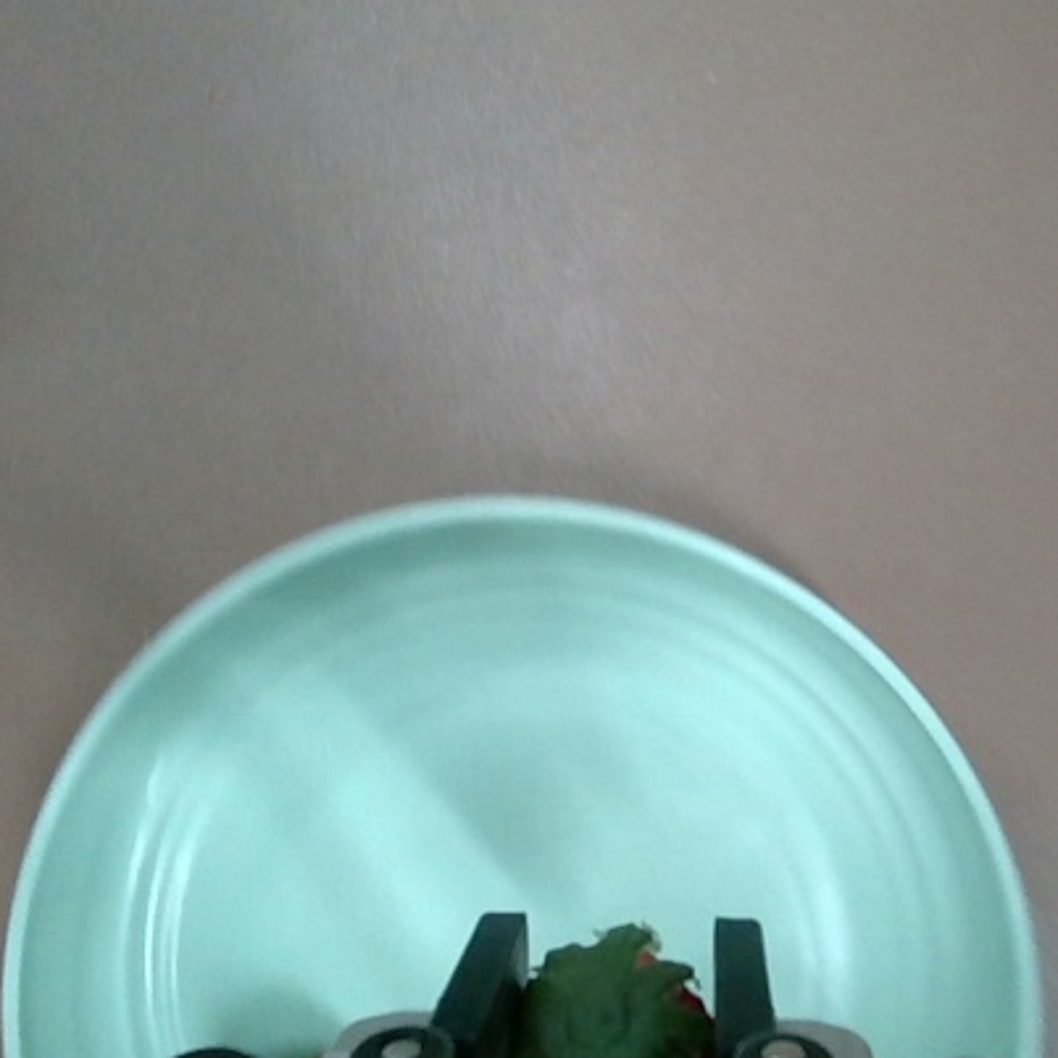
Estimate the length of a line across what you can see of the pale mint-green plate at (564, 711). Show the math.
True span ≈ 17.8 cm
Edge pixels: (37, 829), (973, 775)
Span in pixels = √((973 − 37)² + (829 − 775)²) = 938 px
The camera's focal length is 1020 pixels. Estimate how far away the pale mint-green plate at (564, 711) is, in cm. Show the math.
Depth = focal length × true span ÷ span in pixels = 1020 × 17.8 ÷ 938 = 19.4 cm
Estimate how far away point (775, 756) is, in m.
0.21
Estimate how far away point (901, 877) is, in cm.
20.8
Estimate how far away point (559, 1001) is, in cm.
14.9
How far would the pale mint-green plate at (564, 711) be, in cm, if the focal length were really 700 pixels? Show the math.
Depth = focal length × true span ÷ span in pixels = 700 × 17.8 ÷ 938 = 13.3 cm
